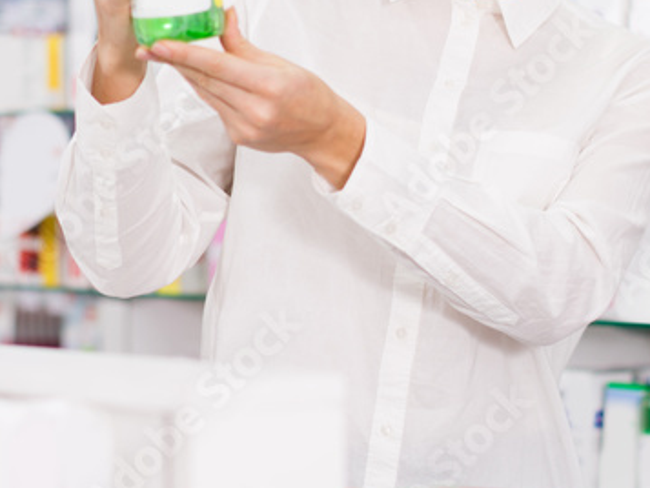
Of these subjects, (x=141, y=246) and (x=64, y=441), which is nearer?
(x=64, y=441)

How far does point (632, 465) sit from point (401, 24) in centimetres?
138

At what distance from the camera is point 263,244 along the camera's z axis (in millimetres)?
1981

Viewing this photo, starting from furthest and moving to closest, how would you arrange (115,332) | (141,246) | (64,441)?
1. (115,332)
2. (141,246)
3. (64,441)

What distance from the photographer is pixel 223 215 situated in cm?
202

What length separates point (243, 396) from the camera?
1.19 m

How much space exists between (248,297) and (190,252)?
103 mm

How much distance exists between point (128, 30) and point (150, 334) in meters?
2.58

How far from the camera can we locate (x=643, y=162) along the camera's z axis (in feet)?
6.33

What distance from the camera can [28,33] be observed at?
4.21 meters

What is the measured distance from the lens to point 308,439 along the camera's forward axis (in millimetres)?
1217

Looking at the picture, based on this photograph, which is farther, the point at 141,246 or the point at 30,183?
the point at 30,183

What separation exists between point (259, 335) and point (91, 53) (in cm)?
46

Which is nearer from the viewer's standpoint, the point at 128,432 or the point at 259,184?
the point at 128,432

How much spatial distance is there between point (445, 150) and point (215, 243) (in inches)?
70.4

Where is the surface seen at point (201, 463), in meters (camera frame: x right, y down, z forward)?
(-0.08, 0.14, 1.16)

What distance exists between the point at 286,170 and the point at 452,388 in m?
0.29

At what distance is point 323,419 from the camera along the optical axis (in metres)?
1.23

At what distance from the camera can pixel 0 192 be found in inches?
169

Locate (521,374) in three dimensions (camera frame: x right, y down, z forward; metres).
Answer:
(0.21, 0.14, 1.97)

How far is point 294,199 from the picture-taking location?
1979 millimetres

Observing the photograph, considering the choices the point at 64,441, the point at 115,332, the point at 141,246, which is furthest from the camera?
the point at 115,332

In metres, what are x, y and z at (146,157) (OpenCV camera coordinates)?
(-0.16, -0.08, 1.72)
